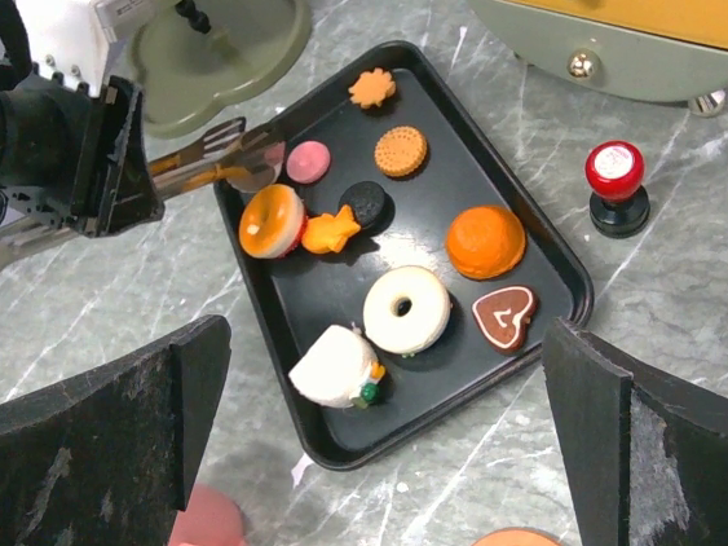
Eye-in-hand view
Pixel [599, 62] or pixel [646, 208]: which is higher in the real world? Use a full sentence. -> Of pixel [599, 62] and pixel [646, 208], pixel [599, 62] is higher.
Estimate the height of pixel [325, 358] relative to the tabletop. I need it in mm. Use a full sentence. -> Relative to the tabletop, the height of pixel [325, 358] is 37 mm.
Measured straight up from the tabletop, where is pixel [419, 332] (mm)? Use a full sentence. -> Pixel [419, 332] is 28 mm above the tabletop.
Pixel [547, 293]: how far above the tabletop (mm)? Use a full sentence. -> Measured up from the tabletop, pixel [547, 293] is at 0 mm.
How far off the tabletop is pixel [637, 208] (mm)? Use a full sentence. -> Relative to the tabletop, the height of pixel [637, 208] is 20 mm.
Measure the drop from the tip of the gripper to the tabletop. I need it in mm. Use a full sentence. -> The fingertips are 267 mm off the tabletop.
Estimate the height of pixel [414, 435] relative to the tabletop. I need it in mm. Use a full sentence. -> Pixel [414, 435] is 16 mm above the tabletop.
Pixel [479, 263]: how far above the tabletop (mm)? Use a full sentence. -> Measured up from the tabletop, pixel [479, 263] is at 17 mm.
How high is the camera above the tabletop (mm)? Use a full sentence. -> The camera is 399 mm above the tabletop.
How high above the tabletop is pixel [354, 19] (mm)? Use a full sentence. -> Measured up from the tabletop, pixel [354, 19] is at 0 mm.
